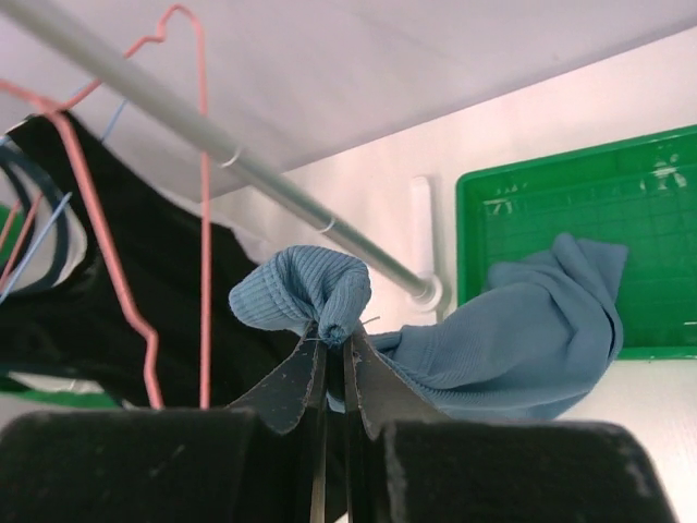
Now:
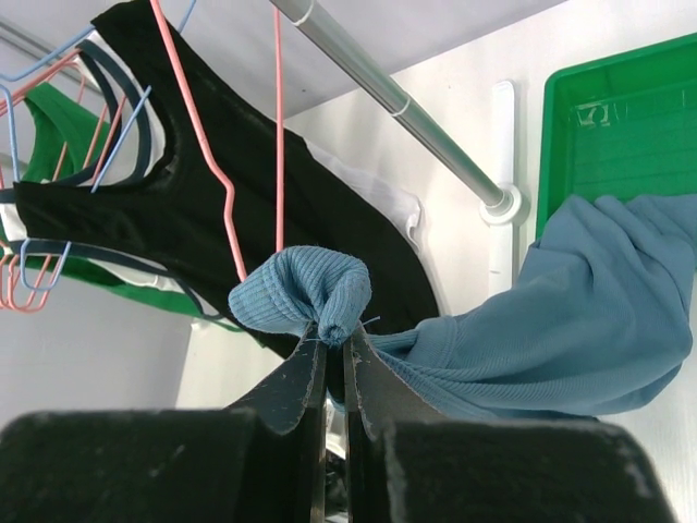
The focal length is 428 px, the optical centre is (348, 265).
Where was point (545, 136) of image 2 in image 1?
[459, 233]
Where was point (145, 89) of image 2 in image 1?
[65, 195]
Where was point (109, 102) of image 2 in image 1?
[23, 200]
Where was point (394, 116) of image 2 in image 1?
[320, 232]
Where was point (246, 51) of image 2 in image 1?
[173, 138]
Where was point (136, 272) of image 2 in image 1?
[51, 378]
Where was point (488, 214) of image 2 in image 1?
[414, 304]
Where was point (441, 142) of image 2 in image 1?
[366, 249]
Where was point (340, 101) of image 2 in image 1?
hidden
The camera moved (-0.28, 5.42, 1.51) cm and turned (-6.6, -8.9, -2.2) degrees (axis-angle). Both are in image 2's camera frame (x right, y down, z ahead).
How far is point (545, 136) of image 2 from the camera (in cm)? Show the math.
In image 1: (459, 233)
Lens distortion: small
Corrected for the turn = (459, 233) rotated by (6.6, 8.9, 2.2) degrees = (538, 185)
Shift in y = 185 - 136 = 49 px
Pixels from centre = 185 - 265 = -80 px
Depth = (focal length * move down - pixels from centre * move ahead) / shift = (428 * 5.42 - (-80) * 1.51) / 49 = (2319.76 - (-120.8)) / 49 = 2440.56 / 49 = 49.8 cm
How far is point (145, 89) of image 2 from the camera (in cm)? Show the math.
In image 1: (65, 195)
Lens distortion: small
Corrected for the turn = (65, 195) rotated by (6.6, 8.9, 2.2) degrees = (150, 142)
Shift in y = 142 - 89 = 53 px
Pixels from centre = 142 - 265 = -123 px
Depth = (focal length * move down - pixels from centre * move ahead) / shift = (428 * 5.42 - (-123) * 1.51) / 53 = (2319.76 - (-185.73)) / 53 = 2505.49 / 53 = 47.3 cm
